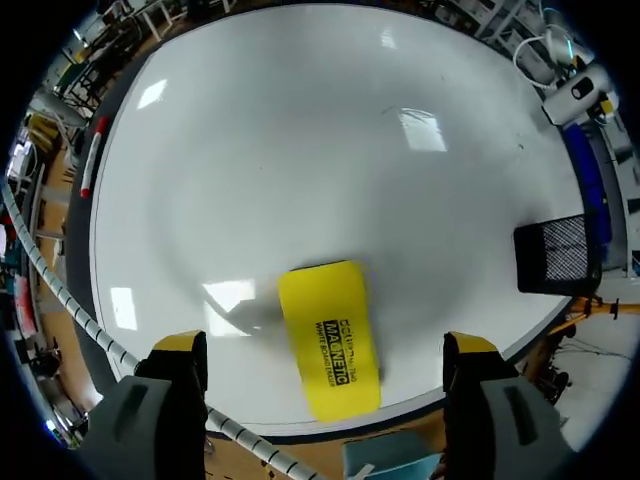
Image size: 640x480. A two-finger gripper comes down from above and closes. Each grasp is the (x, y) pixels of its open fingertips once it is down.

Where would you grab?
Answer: [[281, 352], [382, 331]]

